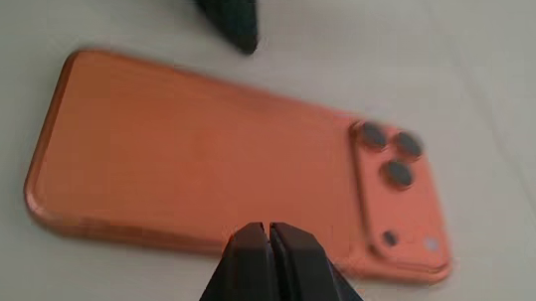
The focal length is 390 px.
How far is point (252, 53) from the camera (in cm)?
20.7
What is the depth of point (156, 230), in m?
0.136
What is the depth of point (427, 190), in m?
0.189
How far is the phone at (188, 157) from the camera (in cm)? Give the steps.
True size ≈ 17.5 cm
Opposite edges: (40, 136), (435, 194)
Size in pixels = √((435 - 40)² + (194 - 136)²) = 399 px
Depth = focal length · true size / size in pixels = 390 · 17.5 / 399 = 17.1 cm
